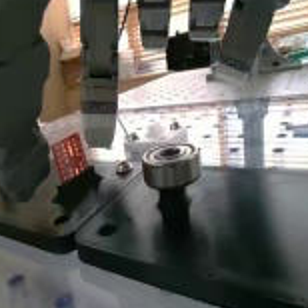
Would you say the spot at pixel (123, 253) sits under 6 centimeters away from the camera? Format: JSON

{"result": false}

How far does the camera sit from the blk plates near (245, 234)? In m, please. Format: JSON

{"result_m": 0.093}

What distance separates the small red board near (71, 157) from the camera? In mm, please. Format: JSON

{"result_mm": 144}

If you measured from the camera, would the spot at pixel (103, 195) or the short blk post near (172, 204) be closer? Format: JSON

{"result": "short blk post near (172, 204)"}

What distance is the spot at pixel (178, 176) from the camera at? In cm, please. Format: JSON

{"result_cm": 10.5}

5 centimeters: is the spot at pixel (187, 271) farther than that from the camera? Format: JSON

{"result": true}

